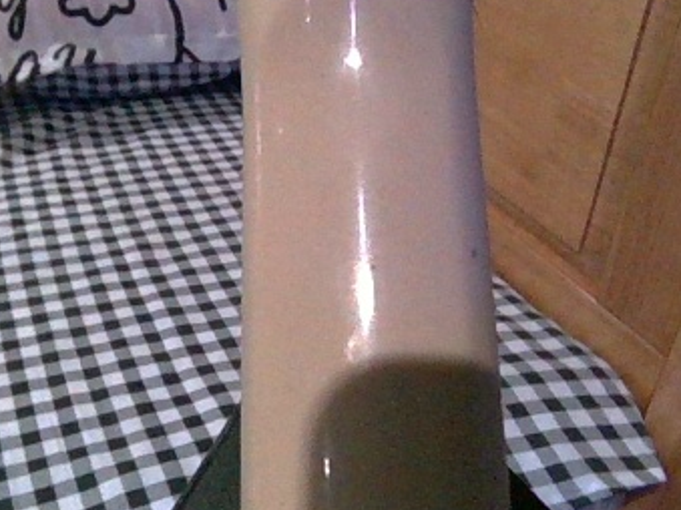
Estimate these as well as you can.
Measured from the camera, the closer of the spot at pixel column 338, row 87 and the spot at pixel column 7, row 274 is the spot at pixel column 338, row 87.
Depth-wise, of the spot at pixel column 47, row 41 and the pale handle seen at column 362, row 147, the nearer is the pale handle seen at column 362, row 147.
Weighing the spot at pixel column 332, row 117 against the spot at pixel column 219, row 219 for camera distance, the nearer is the spot at pixel column 332, row 117.
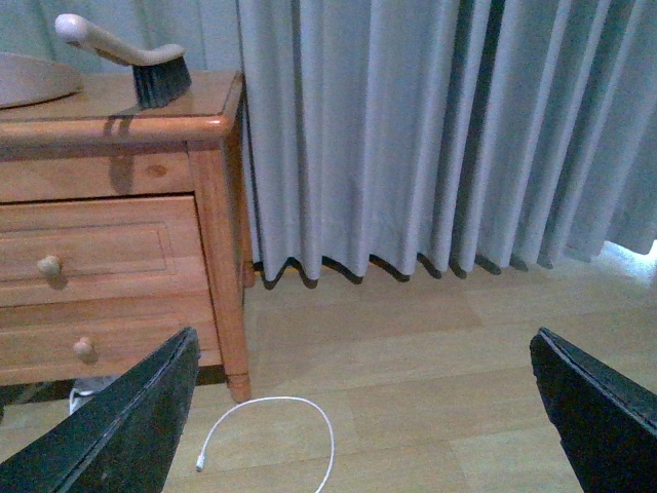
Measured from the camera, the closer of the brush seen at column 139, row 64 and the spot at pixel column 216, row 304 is the brush seen at column 139, row 64.
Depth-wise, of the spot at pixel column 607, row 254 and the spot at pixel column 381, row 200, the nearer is the spot at pixel column 381, row 200.
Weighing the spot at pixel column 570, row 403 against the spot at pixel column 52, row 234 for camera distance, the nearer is the spot at pixel column 570, row 403.
